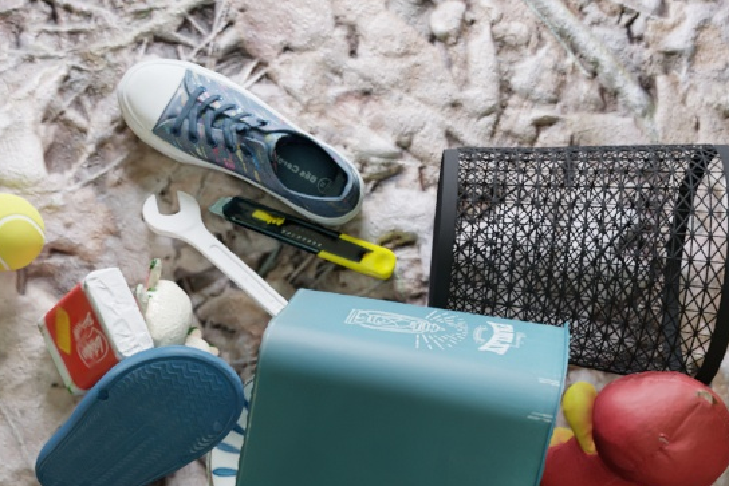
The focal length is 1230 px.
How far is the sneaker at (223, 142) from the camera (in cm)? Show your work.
Edges: (117, 83), (362, 191)
Actual span across the line of sight: about 23.5 cm
Span in the image = sqrt((362 - 117)^2 + (191 - 83)^2) = 268 px
Distance = focal length * actual span / span in the image = 1230 * 23.5 / 268 = 107.9 cm
